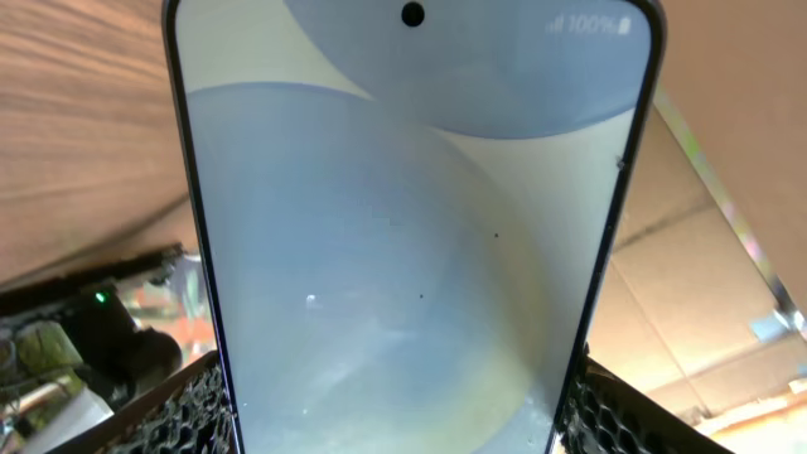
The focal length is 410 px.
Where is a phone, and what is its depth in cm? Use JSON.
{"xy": [410, 130], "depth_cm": 6.9}
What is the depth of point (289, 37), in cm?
6.3
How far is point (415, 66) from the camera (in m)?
0.07
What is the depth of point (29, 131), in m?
0.23
